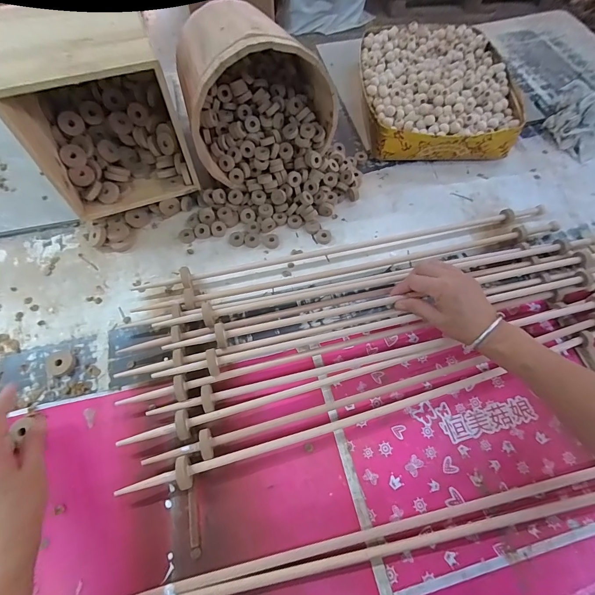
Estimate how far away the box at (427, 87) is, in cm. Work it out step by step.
Opposite edges: (361, 90), (521, 92)
Actual span ≈ 32.8 cm
Span in the image = √((521 − 361)² + (92 − 90)²) = 160 px
Focal length ≈ 330 px
Distance from the camera = focal length × actual span ÷ span in the image = 330 × 32.8 ÷ 160 = 67.6 cm
